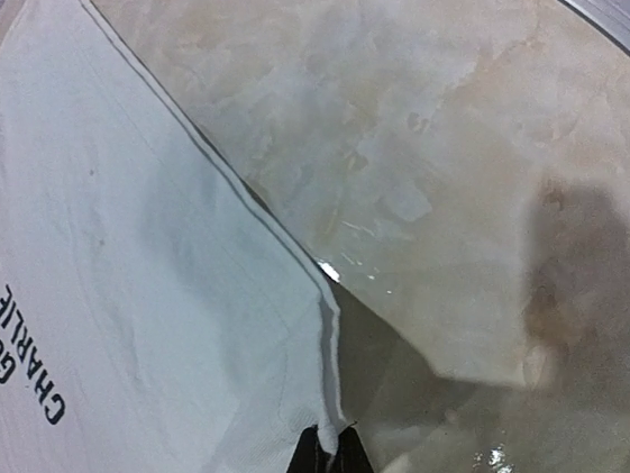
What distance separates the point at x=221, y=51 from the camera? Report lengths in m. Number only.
0.170
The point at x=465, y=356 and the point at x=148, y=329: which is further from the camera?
point at x=148, y=329
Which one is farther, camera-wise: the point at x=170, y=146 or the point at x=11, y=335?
point at x=11, y=335
